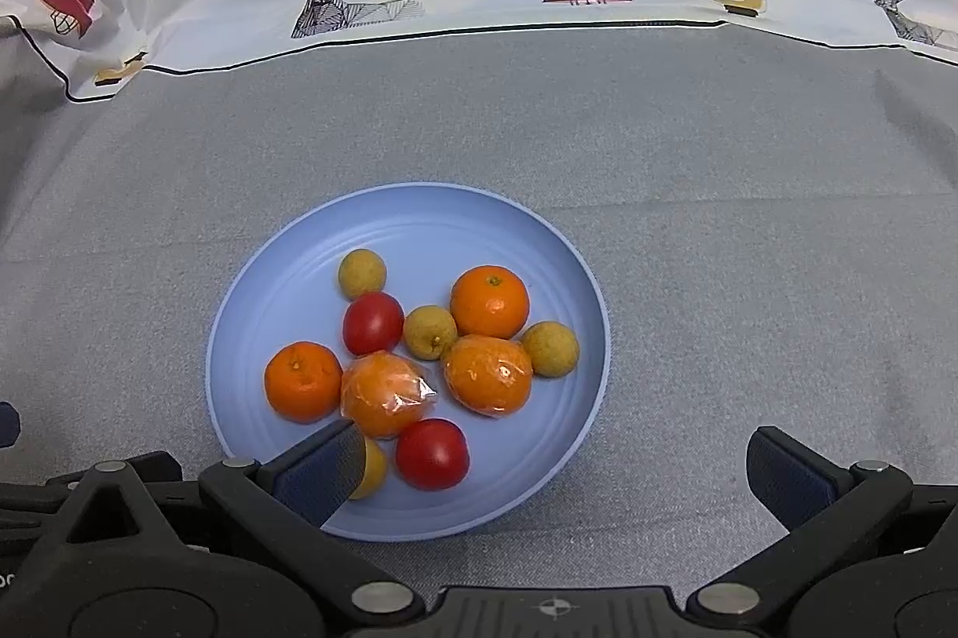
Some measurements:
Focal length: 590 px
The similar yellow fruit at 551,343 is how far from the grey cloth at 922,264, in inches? 9.9 inches
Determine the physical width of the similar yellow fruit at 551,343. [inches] 0.9 inches
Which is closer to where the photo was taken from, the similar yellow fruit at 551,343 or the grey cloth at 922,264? the similar yellow fruit
